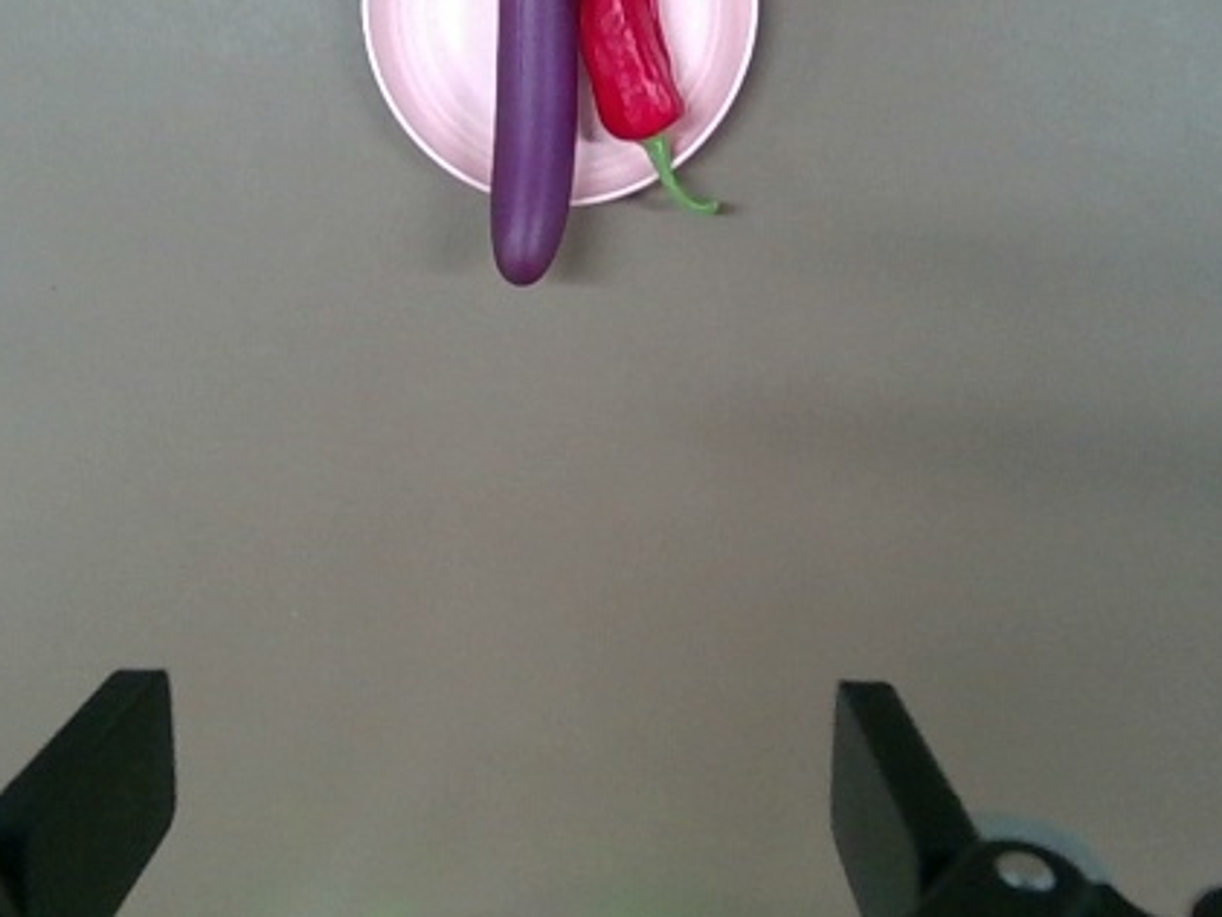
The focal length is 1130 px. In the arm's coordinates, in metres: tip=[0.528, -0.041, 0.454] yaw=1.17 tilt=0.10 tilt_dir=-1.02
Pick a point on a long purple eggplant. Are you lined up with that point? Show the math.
Long purple eggplant: pixel (538, 39)
Spot straight below the gripper: (604, 293)
Error right in the picture ≈ -0.027 m
Error up in the picture ≈ 0.131 m
Picture right, in the arm's axes = (cos(yaw), sin(yaw)) = (cos(1.17), sin(1.17)) = (0.390, 0.921)
Picture up, in the arm's axes = (-sin(yaw), cos(yaw)) = (-0.921, 0.390)
Move = error right × picture right + error up × picture up = -0.027 × (0.390, 0.921) + 0.131 × (-0.921, 0.390) = (-0.131, 0.026) m
Goal = tip + move = (0.528, -0.041) + (-0.131, 0.026) = (0.397, -0.015) m
Length of the move = √((-0.131)² + 0.026²) = 0.134 m
Lined up (within 0.02 m)? 0.134 ≥ 0.02, so no
